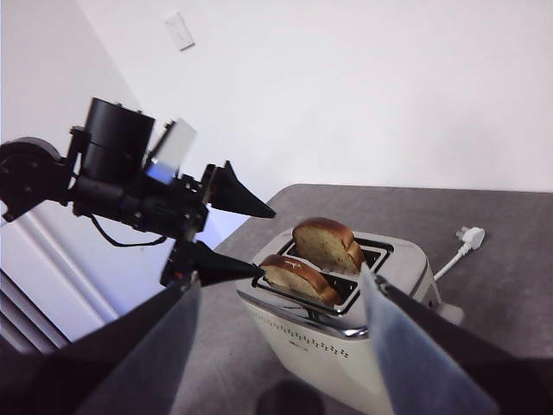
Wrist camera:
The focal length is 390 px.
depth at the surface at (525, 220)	676 mm
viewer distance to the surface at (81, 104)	1375 mm
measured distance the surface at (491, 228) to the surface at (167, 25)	1034 mm
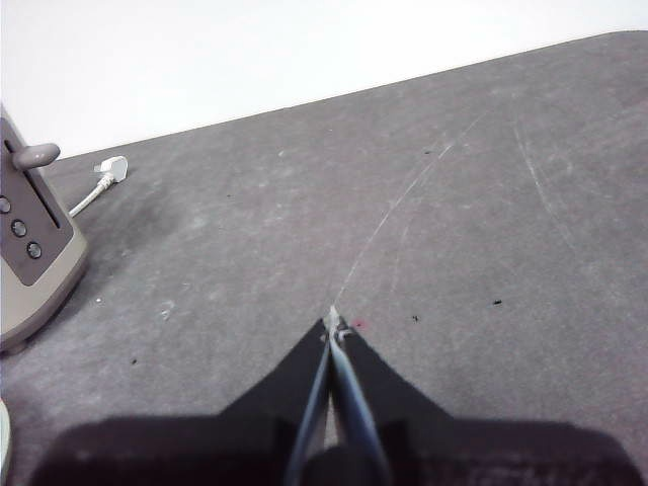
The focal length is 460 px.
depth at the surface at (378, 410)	81 mm
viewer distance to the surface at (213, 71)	736 mm
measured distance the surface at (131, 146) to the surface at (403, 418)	793 mm
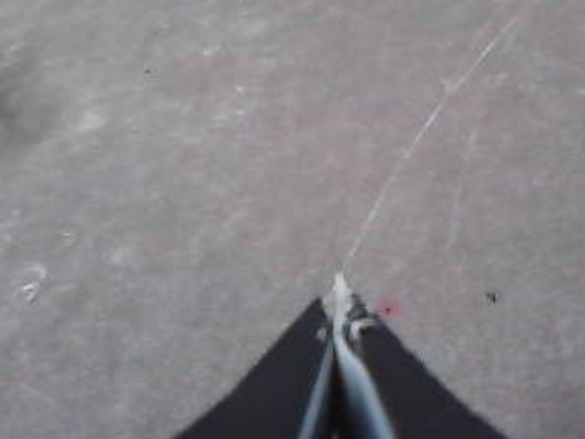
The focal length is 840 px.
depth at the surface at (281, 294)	328 mm
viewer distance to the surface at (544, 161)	351 mm
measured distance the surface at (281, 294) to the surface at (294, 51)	209 mm
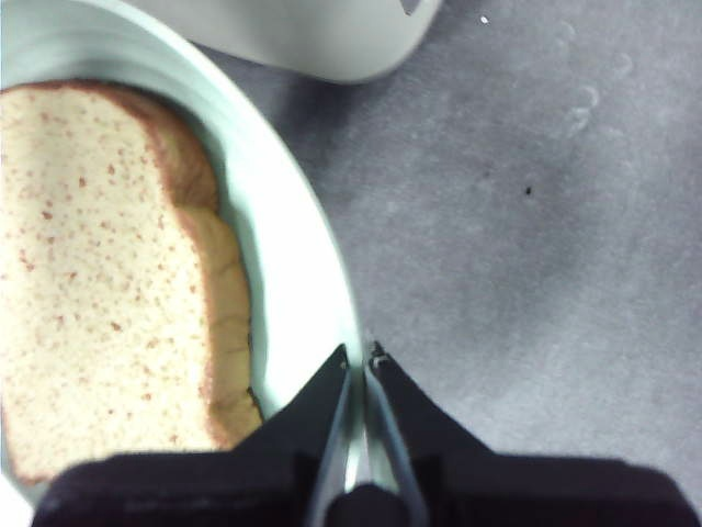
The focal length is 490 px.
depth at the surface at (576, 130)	266 mm
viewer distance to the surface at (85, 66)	159 mm
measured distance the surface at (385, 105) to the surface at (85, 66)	180 mm
